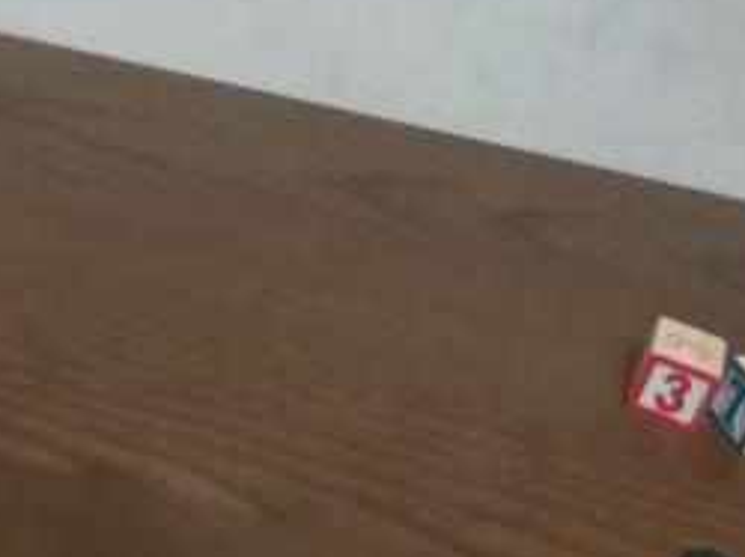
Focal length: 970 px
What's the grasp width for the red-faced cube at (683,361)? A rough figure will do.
0.03 m

